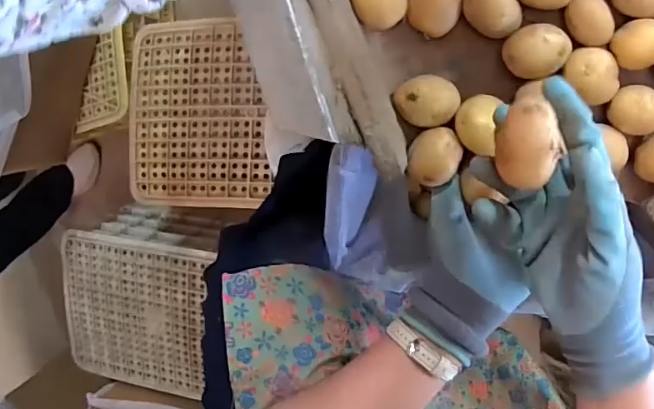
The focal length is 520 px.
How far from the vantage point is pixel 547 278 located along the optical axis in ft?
1.03

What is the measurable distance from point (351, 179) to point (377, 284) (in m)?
0.12

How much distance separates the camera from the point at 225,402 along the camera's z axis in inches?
16.41

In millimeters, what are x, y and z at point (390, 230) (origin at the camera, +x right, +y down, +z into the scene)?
(82, 33, 667)

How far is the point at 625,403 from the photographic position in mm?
278

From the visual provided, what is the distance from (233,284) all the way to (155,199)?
25.15 inches

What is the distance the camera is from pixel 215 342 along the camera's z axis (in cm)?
42.3

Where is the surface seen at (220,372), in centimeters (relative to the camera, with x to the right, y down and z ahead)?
(-9.5, 13.9, 41.9)

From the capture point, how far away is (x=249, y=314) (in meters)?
0.41

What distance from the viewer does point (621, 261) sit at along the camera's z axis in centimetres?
25.7

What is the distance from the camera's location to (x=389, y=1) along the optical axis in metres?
0.36

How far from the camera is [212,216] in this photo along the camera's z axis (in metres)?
1.25

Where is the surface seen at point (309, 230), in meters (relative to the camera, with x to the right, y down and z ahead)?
(-0.019, 0.028, 0.557)

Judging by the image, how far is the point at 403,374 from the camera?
368 millimetres
